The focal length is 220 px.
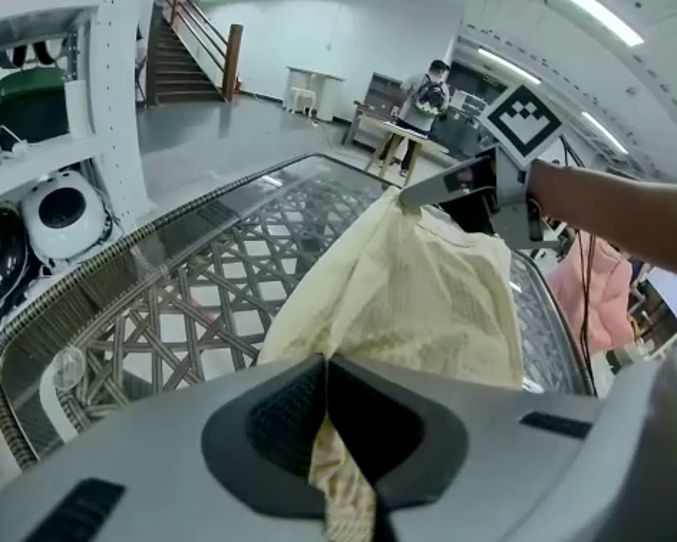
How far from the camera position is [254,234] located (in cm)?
23.4

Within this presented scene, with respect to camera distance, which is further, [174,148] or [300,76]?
[300,76]

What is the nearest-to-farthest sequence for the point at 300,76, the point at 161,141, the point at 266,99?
the point at 161,141 → the point at 300,76 → the point at 266,99

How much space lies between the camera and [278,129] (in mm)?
2387

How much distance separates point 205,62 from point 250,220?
4.498m

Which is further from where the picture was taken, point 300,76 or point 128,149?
point 300,76

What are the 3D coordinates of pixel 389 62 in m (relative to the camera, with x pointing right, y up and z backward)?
(0.899, 3.300, -2.542)

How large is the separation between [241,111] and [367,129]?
6.822 feet

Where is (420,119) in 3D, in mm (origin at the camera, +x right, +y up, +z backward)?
(1160, 2018, -2456)

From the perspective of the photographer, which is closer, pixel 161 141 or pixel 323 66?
pixel 161 141

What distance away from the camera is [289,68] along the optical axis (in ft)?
8.799

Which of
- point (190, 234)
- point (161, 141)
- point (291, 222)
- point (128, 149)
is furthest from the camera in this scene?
point (161, 141)

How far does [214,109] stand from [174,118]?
75.3 cm

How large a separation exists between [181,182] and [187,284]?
151.9 centimetres

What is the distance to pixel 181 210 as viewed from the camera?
0.205m

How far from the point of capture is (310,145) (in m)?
2.432

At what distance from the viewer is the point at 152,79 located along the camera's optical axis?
1479 mm

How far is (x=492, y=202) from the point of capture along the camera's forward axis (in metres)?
0.212

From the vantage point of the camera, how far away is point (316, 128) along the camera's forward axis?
2866 mm

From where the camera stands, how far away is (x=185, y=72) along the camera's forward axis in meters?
2.014

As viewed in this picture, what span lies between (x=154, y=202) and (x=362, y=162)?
260.0 centimetres

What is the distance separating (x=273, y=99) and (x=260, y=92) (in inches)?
12.94

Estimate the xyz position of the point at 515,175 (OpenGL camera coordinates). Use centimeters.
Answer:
(16.6, 8.4, -16.1)
